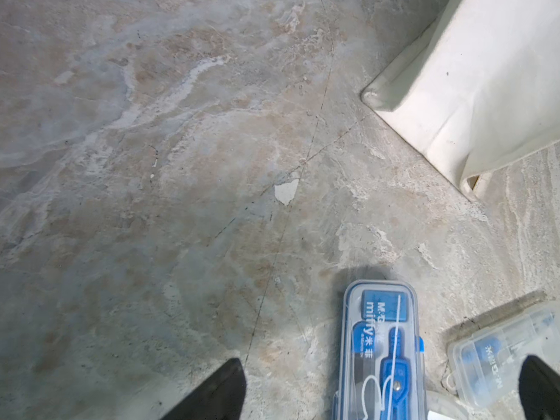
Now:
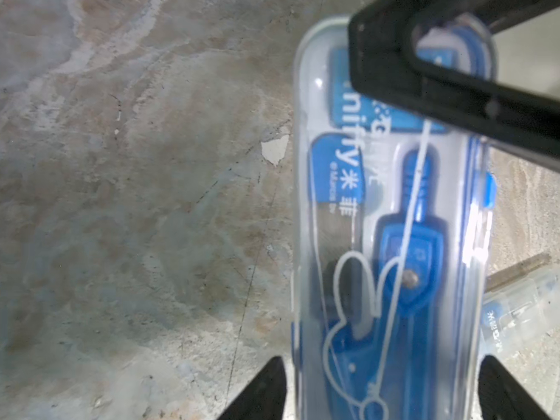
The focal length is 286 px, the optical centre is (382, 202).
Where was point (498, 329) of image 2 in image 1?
[496, 364]
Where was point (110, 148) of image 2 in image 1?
[145, 190]
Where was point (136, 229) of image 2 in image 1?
[160, 260]
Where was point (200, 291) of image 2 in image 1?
[212, 320]
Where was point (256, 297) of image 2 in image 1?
[263, 327]
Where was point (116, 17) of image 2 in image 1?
[162, 85]
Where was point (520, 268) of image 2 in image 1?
[516, 305]
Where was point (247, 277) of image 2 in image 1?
[256, 307]
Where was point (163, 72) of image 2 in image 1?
[195, 127]
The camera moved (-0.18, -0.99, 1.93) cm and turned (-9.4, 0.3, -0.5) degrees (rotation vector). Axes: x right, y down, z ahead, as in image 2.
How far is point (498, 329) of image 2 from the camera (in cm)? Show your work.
Match in image 1: (496, 364)
Lens distortion: small, but non-square pixels can throw off triangulation
Depth by eye ≈ 21.0 cm
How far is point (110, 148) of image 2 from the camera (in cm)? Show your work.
Match in image 1: (145, 190)
Lens distortion: small
Corrected for the turn = (145, 190) rotated by (9.4, -0.3, 0.5) degrees = (138, 140)
Parallax in x = 138 − 110 = 28 px
Pixels from centre = 138 − 382 = -244 px
Depth = (focal length × move right − pixels from centre × move ahead) / parallax = (286 × (-0.18) − (-244) × 1.93) / 28 = (-51.48 − (-470.92)) / 28 = 419.44 / 28 = 15.0 cm
